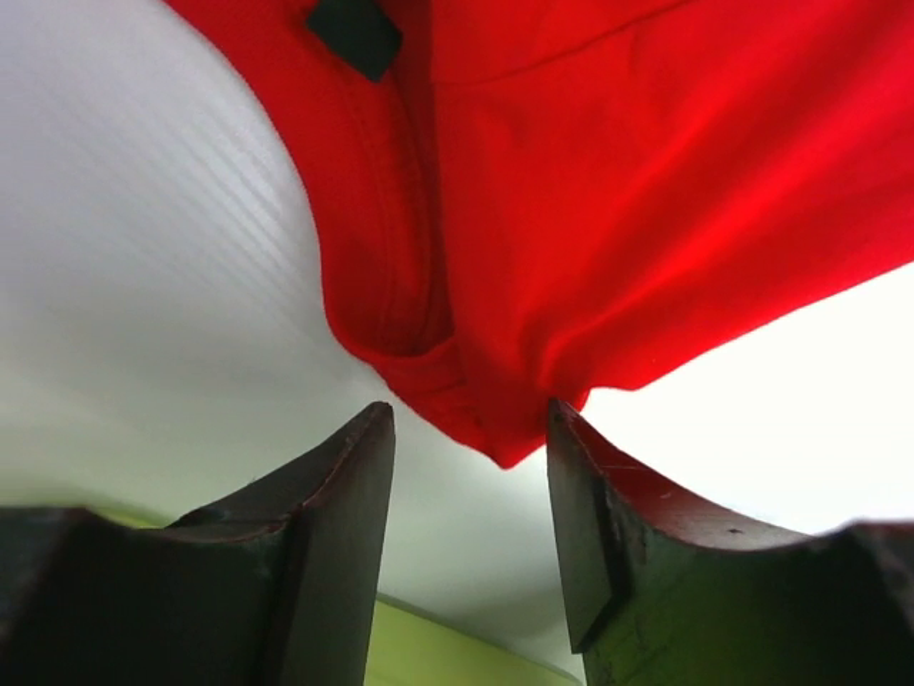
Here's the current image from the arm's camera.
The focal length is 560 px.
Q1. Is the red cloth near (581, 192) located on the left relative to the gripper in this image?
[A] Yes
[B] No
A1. [B] No

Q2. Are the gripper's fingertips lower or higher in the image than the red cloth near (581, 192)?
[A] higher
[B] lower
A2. [B] lower

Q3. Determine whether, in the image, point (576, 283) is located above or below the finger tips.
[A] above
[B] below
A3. [A] above

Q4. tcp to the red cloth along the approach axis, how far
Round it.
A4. 1 in

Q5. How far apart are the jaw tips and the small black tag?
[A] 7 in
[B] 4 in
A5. [B] 4 in

